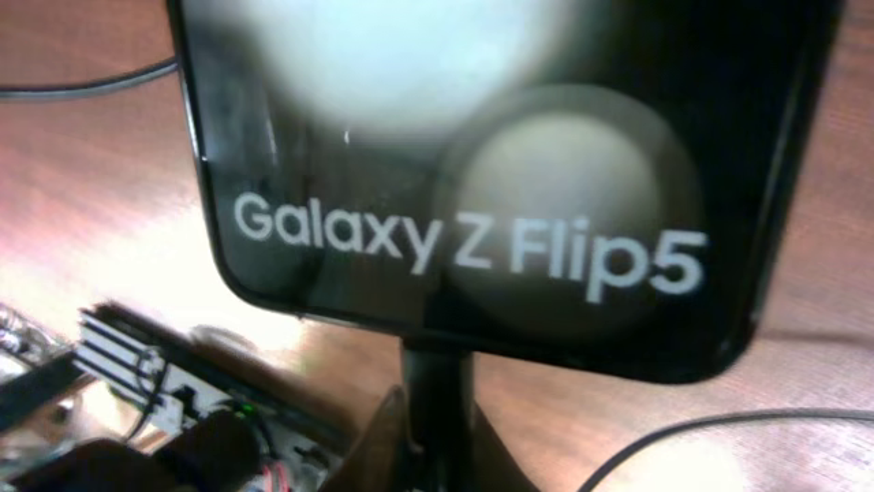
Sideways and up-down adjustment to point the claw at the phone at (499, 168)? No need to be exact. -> Right: 1 centimetre, up: 6 centimetres.
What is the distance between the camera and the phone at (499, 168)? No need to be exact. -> 6 centimetres.
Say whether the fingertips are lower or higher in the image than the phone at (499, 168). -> In the image, the fingertips appear lower than the phone at (499, 168).
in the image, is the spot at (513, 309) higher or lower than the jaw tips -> The spot at (513, 309) is higher in the image.
